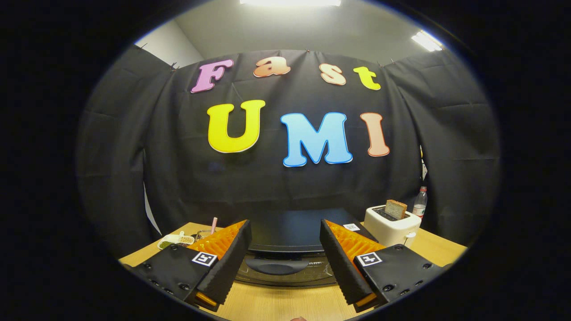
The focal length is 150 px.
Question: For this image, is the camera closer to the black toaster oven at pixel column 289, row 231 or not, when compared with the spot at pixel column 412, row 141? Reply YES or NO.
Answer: YES

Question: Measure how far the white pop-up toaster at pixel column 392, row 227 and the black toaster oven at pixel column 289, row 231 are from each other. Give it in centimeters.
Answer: approx. 27.3 centimeters

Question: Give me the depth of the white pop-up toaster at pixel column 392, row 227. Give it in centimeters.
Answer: approx. 28.2 centimeters

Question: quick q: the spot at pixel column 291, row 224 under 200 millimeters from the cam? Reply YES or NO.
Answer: NO

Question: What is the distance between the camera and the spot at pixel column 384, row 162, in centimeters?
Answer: approx. 72.6 centimeters

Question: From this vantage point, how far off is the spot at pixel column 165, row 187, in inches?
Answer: approx. 24.1 inches

